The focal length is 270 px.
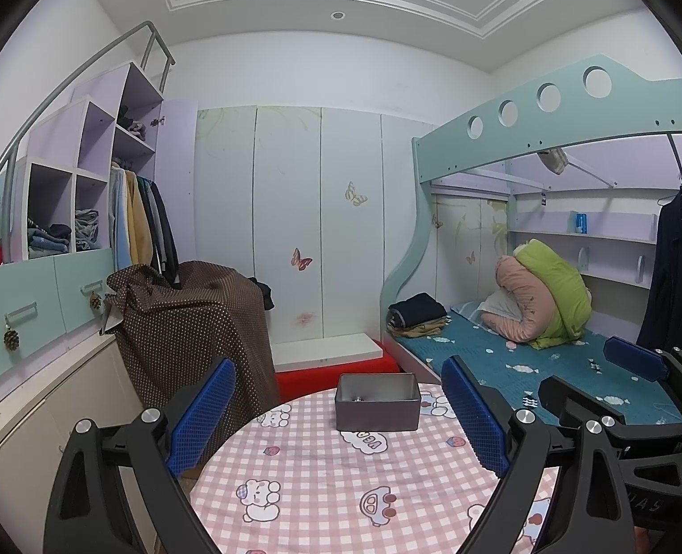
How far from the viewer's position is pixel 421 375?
1.276 m

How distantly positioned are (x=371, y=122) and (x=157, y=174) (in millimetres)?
1373

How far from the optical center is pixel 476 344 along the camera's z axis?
4.483 feet

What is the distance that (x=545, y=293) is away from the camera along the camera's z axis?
3.983 feet

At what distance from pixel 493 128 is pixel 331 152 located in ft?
3.187

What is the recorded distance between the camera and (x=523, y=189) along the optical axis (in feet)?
5.865

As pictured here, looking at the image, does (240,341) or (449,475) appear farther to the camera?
(240,341)

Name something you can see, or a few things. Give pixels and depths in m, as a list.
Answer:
- gray box (377, 403): 0.413 m
- tabletop (339, 484): 0.306 m

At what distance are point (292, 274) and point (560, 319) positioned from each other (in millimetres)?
1593

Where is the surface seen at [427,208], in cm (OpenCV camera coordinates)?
(58.1, -46.0, 175.2)

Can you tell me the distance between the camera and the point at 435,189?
68.94 inches

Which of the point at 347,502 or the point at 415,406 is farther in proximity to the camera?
the point at 415,406

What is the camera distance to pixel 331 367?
1.408 metres

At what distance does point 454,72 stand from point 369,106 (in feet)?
3.182

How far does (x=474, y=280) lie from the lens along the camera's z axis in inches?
76.65

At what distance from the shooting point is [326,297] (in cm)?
170.8

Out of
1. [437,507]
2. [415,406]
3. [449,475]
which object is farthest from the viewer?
[415,406]

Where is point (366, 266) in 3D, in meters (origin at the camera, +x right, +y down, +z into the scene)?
(0.160, -0.063, 1.742)
